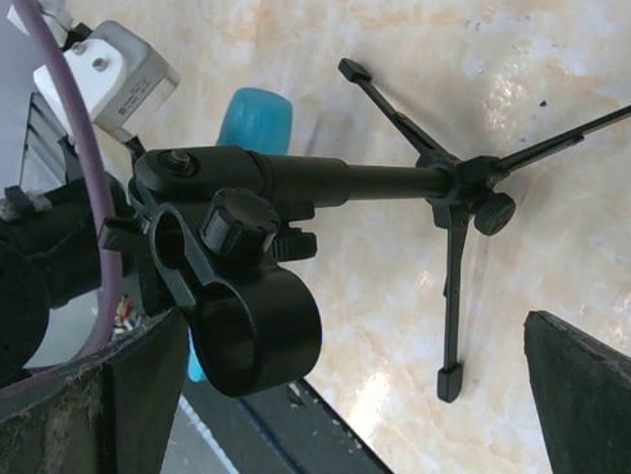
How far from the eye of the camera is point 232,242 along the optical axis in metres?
0.134

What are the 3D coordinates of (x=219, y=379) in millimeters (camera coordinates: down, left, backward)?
(35, 23, -137)

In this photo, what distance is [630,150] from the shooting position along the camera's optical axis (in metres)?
0.239

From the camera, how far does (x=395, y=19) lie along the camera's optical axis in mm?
331

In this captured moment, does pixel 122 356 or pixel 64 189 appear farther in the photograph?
pixel 64 189

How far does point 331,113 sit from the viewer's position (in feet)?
1.229

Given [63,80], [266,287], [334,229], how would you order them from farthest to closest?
[334,229]
[63,80]
[266,287]

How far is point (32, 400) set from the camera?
0.295ft

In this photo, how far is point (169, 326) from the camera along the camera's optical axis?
0.449 feet

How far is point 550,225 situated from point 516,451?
12.4 centimetres

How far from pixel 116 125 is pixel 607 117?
0.227 meters

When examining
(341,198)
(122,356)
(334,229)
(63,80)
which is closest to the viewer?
(122,356)

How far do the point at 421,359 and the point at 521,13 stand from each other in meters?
0.201

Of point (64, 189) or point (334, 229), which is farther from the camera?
point (334, 229)

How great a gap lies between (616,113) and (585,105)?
17mm

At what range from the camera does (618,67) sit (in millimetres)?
241

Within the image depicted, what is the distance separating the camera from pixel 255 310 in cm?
12.8

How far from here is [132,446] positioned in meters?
0.115

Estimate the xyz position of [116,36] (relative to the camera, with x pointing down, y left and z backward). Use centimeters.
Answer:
(-8.7, 8.6, -25.0)

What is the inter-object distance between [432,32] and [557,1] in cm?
7.3

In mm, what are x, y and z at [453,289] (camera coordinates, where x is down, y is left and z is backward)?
(28, -74, -290)

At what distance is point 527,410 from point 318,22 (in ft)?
0.909

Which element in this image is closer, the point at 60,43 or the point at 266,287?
the point at 266,287
